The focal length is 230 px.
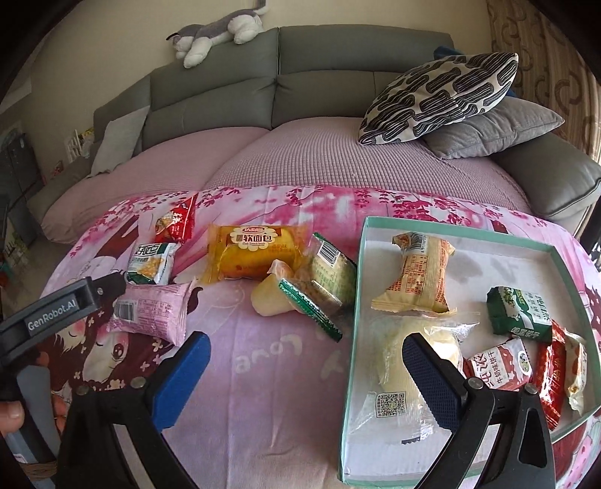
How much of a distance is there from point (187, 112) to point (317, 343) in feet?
3.65

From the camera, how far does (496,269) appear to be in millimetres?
197

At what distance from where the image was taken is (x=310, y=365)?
0.526 ft

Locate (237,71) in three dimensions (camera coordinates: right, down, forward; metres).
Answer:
(-0.292, -0.841, 0.707)

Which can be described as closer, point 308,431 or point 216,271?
point 308,431

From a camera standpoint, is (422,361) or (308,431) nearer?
(422,361)

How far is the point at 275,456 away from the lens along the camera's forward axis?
114mm

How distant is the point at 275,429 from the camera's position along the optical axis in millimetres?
128

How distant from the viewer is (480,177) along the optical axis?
0.34 meters

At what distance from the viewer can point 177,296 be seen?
0.600ft

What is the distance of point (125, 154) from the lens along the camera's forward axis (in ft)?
2.68

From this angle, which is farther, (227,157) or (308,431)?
(227,157)

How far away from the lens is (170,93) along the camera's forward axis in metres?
0.78

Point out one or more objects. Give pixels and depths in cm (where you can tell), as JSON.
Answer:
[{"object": "clear-wrapped bun", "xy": [394, 361]}, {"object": "teal tray", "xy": [529, 269]}, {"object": "jelly cup", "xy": [268, 301], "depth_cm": 18.0}, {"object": "patterned cloth", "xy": [263, 361], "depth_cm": 16.5}, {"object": "yellow bread packet", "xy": [251, 252], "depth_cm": 19.5}, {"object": "green carton", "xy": [520, 312]}]

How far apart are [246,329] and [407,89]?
0.53 meters

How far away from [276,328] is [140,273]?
16.8cm

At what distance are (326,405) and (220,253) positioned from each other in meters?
0.15

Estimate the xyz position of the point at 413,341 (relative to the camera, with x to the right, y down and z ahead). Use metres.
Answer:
(0.050, 0.035, 0.095)
